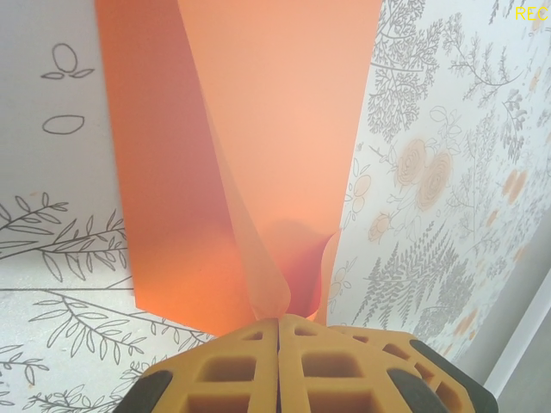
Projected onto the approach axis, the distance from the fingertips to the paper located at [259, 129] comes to 4 cm.
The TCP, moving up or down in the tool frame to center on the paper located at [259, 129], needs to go 5 cm up.
